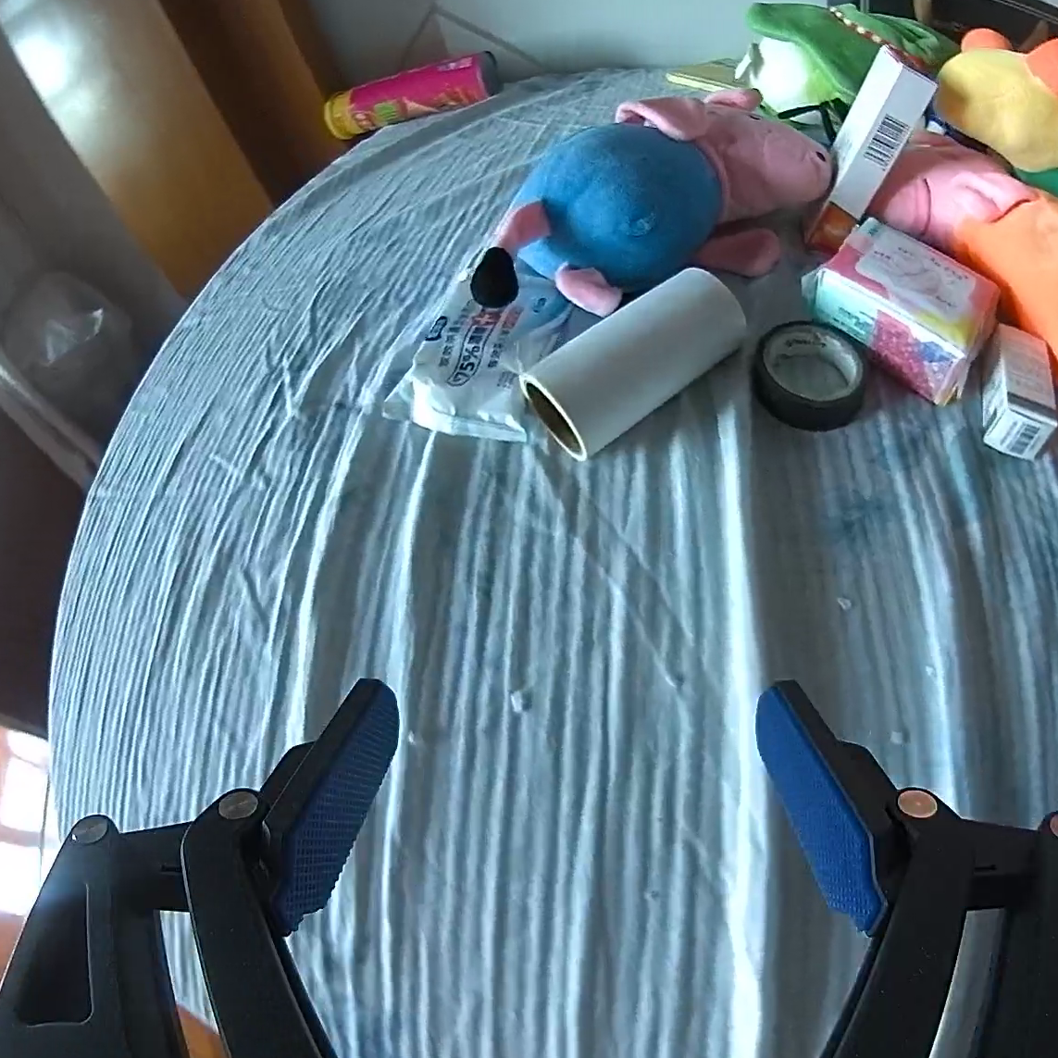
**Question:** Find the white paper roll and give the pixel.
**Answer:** (632, 360)

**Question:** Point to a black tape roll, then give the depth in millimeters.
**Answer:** (813, 374), 251 mm

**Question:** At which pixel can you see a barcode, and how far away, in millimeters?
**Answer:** (883, 138), 211 mm

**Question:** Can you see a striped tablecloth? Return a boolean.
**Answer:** true

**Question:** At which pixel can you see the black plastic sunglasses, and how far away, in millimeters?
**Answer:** not in frame

